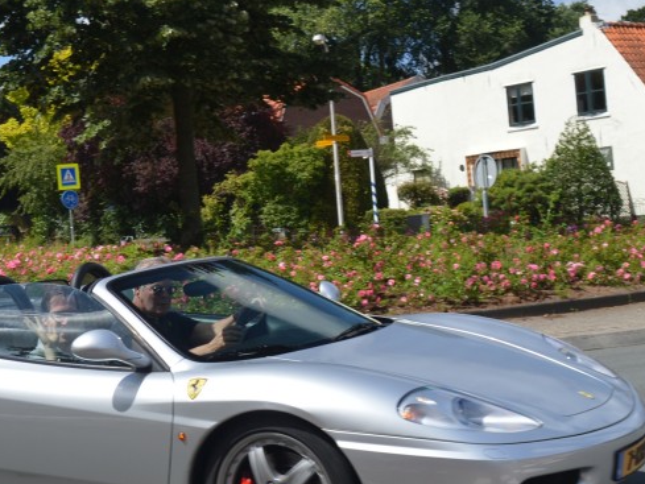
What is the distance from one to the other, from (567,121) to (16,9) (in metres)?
26.5

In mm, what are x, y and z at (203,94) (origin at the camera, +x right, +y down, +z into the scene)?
(-1918, -2383, 20696)

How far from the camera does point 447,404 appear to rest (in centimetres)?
496

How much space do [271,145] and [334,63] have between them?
2597 cm

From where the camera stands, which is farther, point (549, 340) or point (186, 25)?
point (186, 25)

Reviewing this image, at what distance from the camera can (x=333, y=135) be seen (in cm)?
3430

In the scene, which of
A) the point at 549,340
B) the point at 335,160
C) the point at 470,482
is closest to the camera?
the point at 470,482

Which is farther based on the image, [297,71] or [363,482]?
[297,71]

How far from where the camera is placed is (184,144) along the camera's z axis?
2037 cm

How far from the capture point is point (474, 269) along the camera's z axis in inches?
590

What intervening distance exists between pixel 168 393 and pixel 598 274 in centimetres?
1084

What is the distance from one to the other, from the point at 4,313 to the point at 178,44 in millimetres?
13430

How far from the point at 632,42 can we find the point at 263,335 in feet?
135

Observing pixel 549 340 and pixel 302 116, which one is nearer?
pixel 549 340

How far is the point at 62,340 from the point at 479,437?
1.96m

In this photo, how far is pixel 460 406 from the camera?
498cm

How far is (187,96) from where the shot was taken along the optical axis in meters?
20.2

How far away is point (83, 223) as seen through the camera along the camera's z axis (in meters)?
47.4

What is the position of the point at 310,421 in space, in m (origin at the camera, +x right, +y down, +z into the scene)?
(-0.05, 0.68, 4.95)

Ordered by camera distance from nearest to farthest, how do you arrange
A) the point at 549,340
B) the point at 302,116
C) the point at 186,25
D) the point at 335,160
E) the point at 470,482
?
the point at 470,482
the point at 549,340
the point at 186,25
the point at 335,160
the point at 302,116

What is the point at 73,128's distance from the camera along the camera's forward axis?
4319 cm

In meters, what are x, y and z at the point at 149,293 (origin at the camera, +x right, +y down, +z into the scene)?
(-0.79, 0.23, 5.82)

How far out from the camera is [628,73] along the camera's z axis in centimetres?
4361
